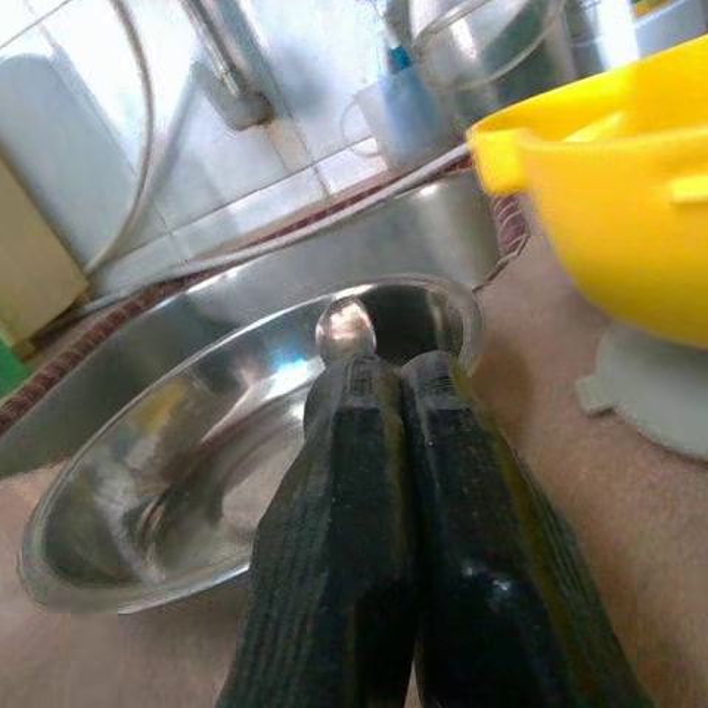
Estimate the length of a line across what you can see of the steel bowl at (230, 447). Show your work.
Actual size ≈ 14.9 cm
Edges: (50, 608), (422, 277)
Size in pixels = √((422 − 50)² + (608 − 277)²) = 498 px
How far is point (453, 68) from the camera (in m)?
0.458
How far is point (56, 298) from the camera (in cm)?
64.2
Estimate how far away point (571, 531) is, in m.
0.065
